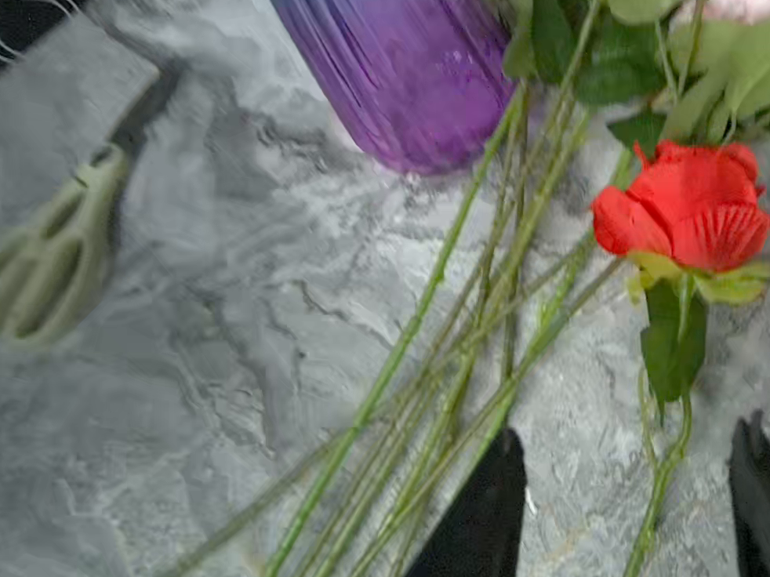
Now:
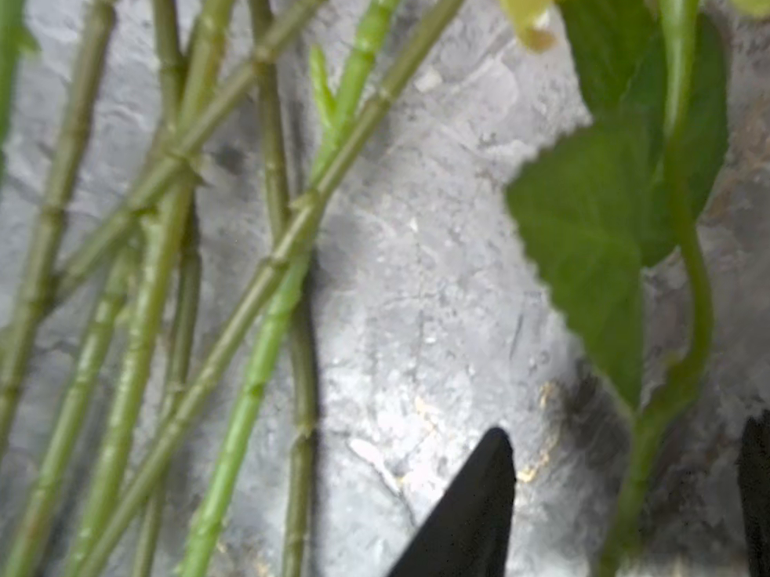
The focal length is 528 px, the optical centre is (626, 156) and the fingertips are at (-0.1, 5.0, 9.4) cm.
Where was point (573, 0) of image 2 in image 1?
[649, 289]
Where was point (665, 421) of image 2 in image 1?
[671, 476]
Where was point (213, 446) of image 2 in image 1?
[450, 483]
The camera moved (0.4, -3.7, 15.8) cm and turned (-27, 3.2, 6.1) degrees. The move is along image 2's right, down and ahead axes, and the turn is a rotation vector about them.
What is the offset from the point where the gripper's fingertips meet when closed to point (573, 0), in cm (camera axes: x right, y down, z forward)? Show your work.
Match in image 1: (649, 289)
Lens distortion: small, but non-square pixels can throw off triangulation
Estimated depth ≈ 7.7 cm
Right of the camera ≈ -0.8 cm
Down from the camera ≈ -2.1 cm
Offset = (right, down, depth) - fingertips = (-0.8, -2.1, 7.7) - (-0.1, 5.0, 9.4) = (-0.7, -7.1, -1.7) cm
Between the fingers? no
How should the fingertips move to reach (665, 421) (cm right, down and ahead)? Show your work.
Match in image 1: (671, 476)
Lens distortion: small, but non-square pixels can throw off triangulation
Estimated depth ≈ 11.0 cm
Right of the camera ≈ 0.8 cm
Down from the camera ≈ 5.2 cm
Offset = (right, down, depth) - fingertips = (0.8, 5.2, 11.0) - (-0.1, 5.0, 9.4) = (0.9, 0.2, 1.6) cm
Between the fingers? maybe
